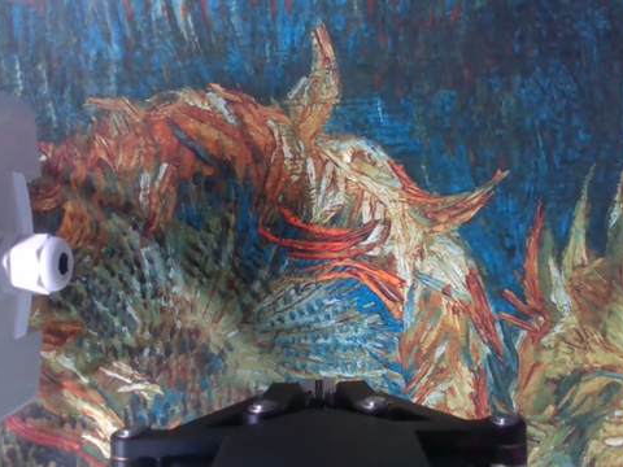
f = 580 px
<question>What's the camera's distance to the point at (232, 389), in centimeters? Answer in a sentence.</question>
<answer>The range from the camera to the point at (232, 389) is 42.7 cm.</answer>
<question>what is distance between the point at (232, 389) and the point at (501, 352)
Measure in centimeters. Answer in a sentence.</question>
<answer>In the real scene, the point at (232, 389) and the point at (501, 352) are separated by 19.6 cm, point to point.</answer>
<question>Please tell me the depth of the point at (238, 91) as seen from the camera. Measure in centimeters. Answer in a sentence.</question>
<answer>The estimated depth of the point at (238, 91) from the camera is 42.7 cm.</answer>
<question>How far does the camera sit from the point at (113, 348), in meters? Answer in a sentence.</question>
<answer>Looking through the camera, the point at (113, 348) is about 0.429 m away.</answer>
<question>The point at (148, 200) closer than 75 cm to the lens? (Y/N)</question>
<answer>Y.</answer>
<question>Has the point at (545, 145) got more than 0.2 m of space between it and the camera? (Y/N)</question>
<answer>Y.</answer>
